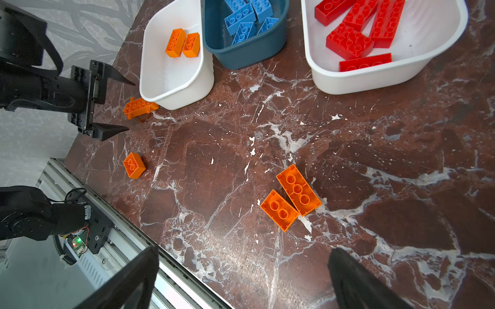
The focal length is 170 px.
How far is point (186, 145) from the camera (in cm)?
37.5
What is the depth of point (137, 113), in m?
0.436
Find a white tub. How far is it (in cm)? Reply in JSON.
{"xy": [434, 20], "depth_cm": 22.7}
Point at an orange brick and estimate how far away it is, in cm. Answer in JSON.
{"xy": [301, 194], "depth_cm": 24.3}
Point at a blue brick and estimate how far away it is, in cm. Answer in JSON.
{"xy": [245, 15], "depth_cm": 37.3}
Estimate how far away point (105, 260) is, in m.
0.372
